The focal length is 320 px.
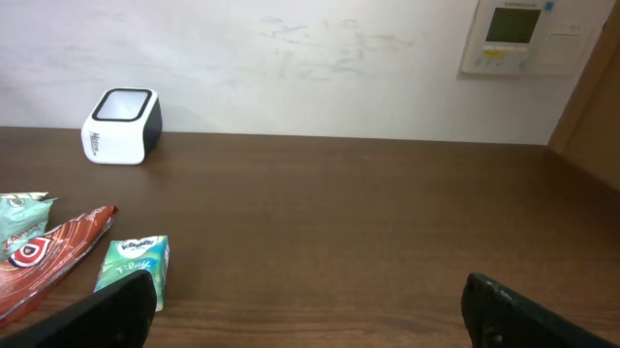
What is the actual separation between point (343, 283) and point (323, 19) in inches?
17.03

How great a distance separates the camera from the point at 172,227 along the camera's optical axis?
36.8 cm

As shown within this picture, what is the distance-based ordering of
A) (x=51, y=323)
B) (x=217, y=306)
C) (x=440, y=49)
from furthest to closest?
(x=440, y=49), (x=217, y=306), (x=51, y=323)

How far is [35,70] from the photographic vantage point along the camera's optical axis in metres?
0.548

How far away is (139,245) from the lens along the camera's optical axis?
0.296 m

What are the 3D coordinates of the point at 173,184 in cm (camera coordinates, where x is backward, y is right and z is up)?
(-45.1, -19.2, -1.6)

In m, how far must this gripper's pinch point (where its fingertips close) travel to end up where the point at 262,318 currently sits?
0.203

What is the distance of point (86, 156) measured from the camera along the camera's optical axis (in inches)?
19.90

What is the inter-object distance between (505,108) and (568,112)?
13.1 centimetres

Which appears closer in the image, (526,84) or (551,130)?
(526,84)

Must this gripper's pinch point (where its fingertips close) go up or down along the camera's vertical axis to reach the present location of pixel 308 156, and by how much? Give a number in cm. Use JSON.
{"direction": "up", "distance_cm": 6.4}

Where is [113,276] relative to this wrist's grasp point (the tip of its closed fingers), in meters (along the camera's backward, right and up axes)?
(-0.170, -0.164, -0.054)

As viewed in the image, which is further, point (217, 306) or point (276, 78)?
point (276, 78)

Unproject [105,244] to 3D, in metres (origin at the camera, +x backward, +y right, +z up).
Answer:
(-0.338, -0.219, -0.078)

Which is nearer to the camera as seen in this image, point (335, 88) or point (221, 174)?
point (221, 174)

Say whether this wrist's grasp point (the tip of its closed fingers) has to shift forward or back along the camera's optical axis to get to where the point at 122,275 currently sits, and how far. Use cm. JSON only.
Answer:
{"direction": "forward", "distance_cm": 17.2}

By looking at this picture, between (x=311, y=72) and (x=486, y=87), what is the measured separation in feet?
1.128

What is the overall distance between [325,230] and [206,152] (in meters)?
0.278

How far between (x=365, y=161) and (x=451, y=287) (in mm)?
275

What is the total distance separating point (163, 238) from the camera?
0.303 meters

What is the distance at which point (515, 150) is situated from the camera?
64.8 cm

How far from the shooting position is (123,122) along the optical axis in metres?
0.473

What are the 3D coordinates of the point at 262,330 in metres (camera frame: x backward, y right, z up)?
(-0.262, -0.038, -0.132)

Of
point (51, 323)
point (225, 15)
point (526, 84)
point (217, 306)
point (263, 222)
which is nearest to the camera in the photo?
point (51, 323)

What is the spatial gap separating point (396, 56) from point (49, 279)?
0.578 meters

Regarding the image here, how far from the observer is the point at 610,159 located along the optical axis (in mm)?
557

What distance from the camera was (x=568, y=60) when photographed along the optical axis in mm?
588
